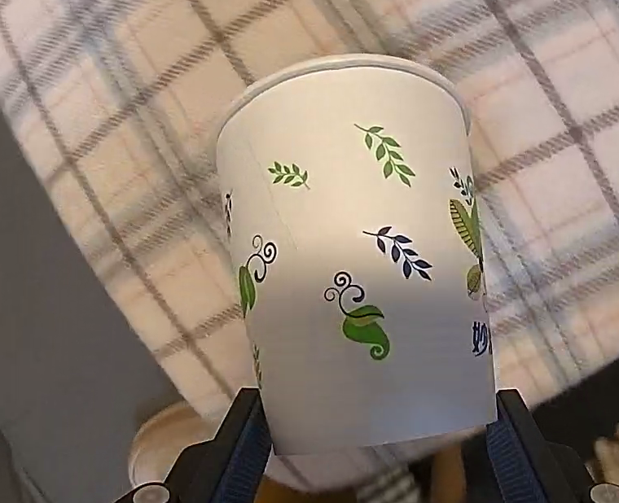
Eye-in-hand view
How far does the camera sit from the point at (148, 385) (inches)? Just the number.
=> 20.1
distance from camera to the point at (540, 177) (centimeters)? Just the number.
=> 16.9
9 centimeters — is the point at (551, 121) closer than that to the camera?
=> nope
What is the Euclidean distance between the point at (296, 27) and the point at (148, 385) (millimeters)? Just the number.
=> 436
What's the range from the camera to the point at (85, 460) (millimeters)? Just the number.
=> 581
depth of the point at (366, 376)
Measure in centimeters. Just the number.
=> 9.9
